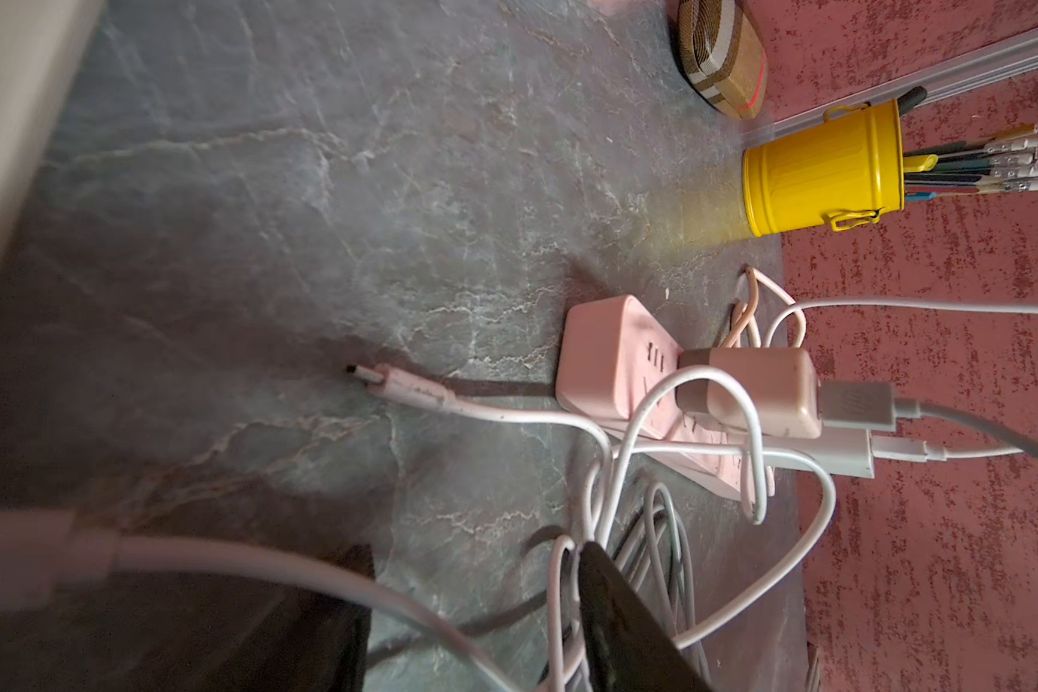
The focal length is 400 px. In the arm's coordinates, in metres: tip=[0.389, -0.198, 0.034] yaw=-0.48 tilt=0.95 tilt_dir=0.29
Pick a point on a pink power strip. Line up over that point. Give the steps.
Pink power strip: at (620, 351)
Going straight down, the gripper lands at: (417, 539)
Offset right in the picture ≈ 0.066 m
Offset up in the picture ≈ 0.051 m
Picture right, in the arm's axes = (cos(yaw), sin(yaw)) = (cos(-0.48), sin(-0.48)) = (0.887, -0.462)
Picture up, in the arm's axes = (-sin(yaw), cos(yaw)) = (0.462, 0.887)
Move = offset right × picture right + offset up × picture up = 0.066 × (0.887, -0.462) + 0.051 × (0.462, 0.887) = (0.082, 0.015) m
Target = tip + move = (0.389, -0.198) + (0.082, 0.015) = (0.471, -0.183) m
Distance to move = √(0.082² + 0.015²) = 0.083 m
Already lined up (within 0.02 m)? 0.083 ≥ 0.02, so no
